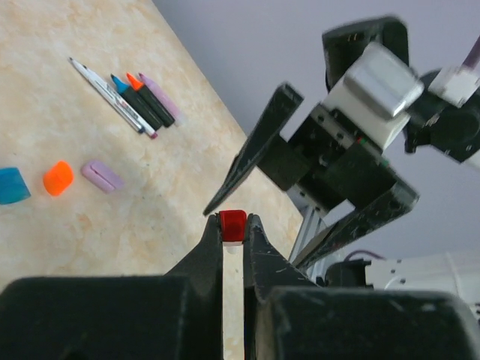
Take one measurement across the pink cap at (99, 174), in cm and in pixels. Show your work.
Physical size ≈ 4.4 cm
Edges: (86, 163), (116, 189)
Size in pixels = √((116 - 86)² + (189 - 163)²) = 40 px
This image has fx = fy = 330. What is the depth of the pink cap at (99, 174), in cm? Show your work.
Distance = focal length × physical size / size in pixels = 330 × 4.4 / 40 = 36.3 cm
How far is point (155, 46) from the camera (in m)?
0.592
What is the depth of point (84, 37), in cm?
46.3
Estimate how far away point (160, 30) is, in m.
0.629
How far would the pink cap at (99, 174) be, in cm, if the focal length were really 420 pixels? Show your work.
Distance = focal length × physical size / size in pixels = 420 × 4.4 / 40 = 46.2 cm
